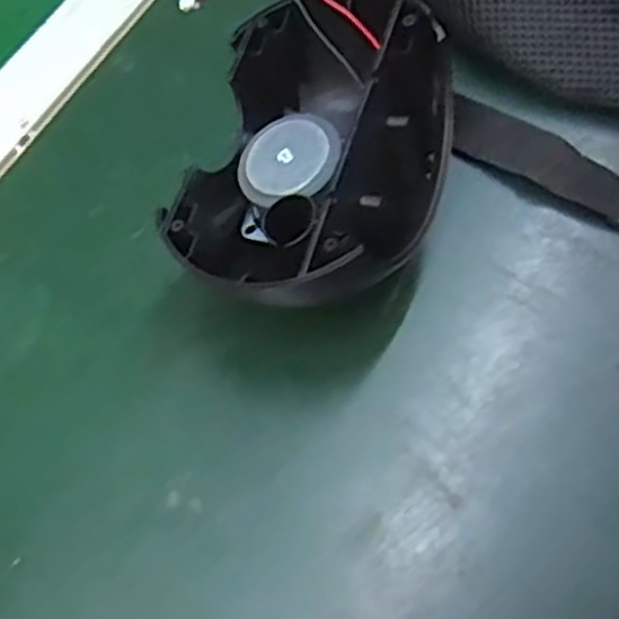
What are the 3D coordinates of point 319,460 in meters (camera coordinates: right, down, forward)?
(0.004, 0.057, 0.326)

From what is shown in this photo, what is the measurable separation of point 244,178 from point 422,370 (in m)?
0.105

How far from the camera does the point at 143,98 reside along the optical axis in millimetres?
425

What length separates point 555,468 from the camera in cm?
32.4

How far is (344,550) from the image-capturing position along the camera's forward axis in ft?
1.020

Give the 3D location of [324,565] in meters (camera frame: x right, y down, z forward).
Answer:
(0.006, 0.092, 0.310)

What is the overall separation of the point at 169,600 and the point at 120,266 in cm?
14.2

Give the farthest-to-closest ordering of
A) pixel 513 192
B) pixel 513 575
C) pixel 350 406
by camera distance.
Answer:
pixel 513 192
pixel 350 406
pixel 513 575

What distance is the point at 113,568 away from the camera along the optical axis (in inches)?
12.36

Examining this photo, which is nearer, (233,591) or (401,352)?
(233,591)

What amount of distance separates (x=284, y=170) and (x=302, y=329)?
6.5 cm

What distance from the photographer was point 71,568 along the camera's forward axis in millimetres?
315

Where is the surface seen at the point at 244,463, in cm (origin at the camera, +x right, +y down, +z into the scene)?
(-2.5, 5.8, 32.6)

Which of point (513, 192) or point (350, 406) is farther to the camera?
point (513, 192)

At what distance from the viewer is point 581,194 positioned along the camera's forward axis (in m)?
0.374

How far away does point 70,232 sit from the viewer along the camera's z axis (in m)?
0.387

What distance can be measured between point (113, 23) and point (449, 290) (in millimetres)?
224

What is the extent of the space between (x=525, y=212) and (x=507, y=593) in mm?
164

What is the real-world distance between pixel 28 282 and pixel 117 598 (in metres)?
0.141

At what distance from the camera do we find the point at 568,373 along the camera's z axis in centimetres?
34.0

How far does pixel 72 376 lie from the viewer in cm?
34.8

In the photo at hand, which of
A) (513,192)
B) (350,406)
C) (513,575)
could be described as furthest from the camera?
(513,192)

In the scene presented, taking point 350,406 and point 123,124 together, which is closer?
point 350,406
